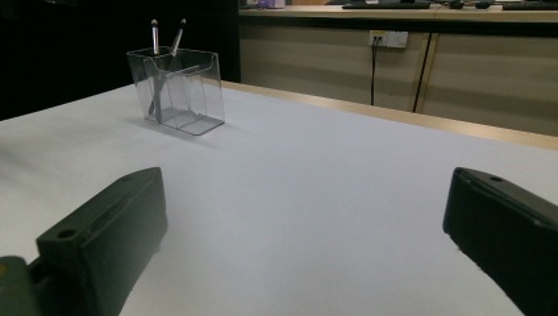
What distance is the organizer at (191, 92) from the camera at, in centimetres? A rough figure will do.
37 cm

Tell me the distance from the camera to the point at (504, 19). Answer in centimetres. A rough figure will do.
108 cm

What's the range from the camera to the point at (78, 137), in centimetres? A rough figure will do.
40 cm

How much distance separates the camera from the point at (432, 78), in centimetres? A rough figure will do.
136 cm

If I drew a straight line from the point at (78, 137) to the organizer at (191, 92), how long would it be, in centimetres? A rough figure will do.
18 cm

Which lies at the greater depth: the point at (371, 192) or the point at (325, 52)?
the point at (325, 52)

